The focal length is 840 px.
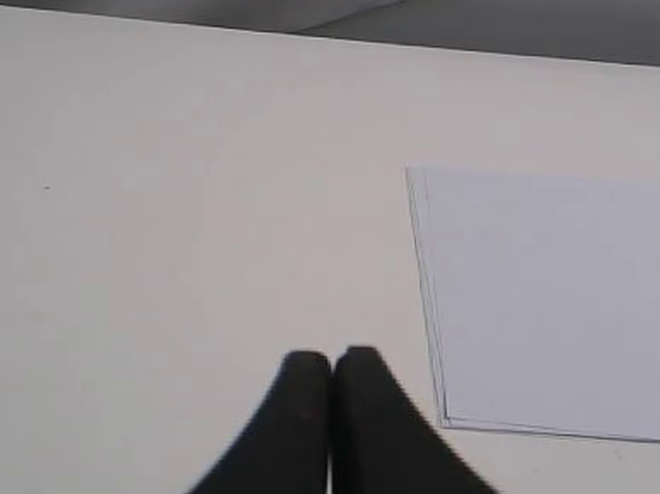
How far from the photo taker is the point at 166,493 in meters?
0.313

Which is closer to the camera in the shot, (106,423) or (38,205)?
(106,423)

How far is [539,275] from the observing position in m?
0.438

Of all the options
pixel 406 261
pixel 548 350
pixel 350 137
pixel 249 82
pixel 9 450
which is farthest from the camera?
pixel 249 82

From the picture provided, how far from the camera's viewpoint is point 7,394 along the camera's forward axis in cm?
34.0

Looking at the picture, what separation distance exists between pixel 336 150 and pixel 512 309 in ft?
0.523

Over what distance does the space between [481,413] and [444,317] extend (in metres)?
0.058

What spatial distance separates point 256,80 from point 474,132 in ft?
0.505

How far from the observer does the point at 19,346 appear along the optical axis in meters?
0.361

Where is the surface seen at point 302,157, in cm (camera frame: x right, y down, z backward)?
(-1.6, -5.4, -50.4)

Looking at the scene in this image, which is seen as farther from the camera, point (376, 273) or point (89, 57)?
point (89, 57)

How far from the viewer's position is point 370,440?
90 millimetres

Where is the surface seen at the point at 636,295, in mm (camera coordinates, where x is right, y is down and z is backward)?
(157, 25, -433)

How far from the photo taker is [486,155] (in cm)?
52.8

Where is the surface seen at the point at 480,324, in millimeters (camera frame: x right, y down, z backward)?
(72, 37, -404)

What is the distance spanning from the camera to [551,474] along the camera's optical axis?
342 millimetres

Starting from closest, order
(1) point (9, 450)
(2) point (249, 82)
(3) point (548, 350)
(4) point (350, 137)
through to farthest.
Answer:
1. (1) point (9, 450)
2. (3) point (548, 350)
3. (4) point (350, 137)
4. (2) point (249, 82)

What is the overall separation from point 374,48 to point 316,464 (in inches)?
22.98

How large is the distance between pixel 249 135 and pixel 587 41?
15.23 inches

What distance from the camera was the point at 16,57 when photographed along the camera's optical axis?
0.563m

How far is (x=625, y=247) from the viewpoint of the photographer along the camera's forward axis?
0.464 m

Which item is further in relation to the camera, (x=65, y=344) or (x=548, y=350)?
(x=548, y=350)

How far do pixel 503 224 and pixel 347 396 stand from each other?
385 millimetres
